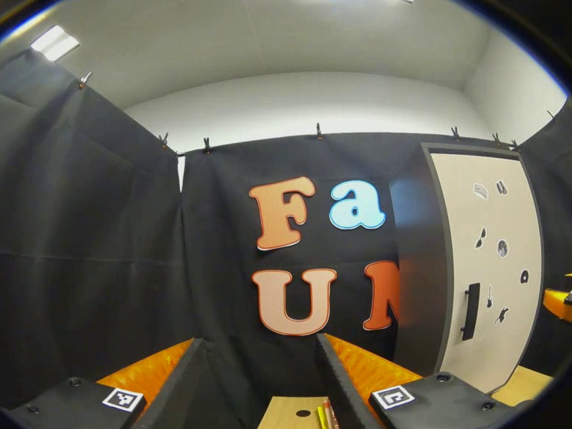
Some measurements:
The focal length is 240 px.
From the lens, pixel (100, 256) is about 19 inches away.
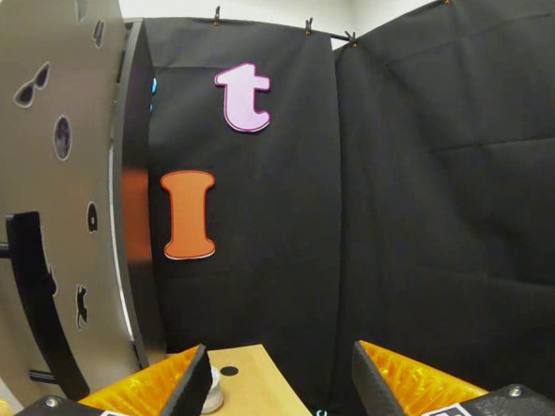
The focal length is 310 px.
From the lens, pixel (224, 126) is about 36 inches away.
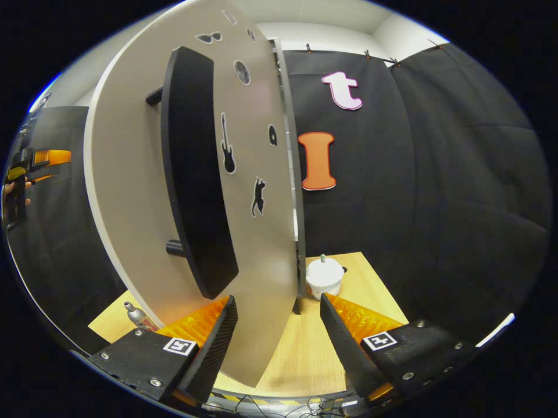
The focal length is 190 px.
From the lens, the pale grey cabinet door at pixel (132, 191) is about 3 inches away.
